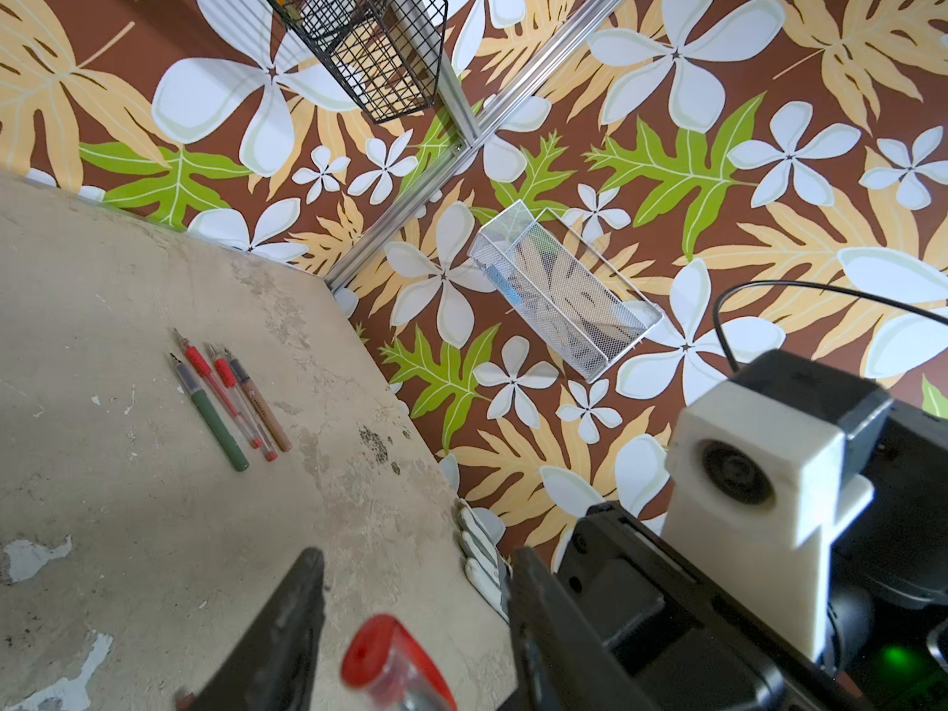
- the dark green pen at (184, 372) L/R of the gripper: Left
- fingers to the dark green pen at (184, 372) forward along the approach axis: 265 mm
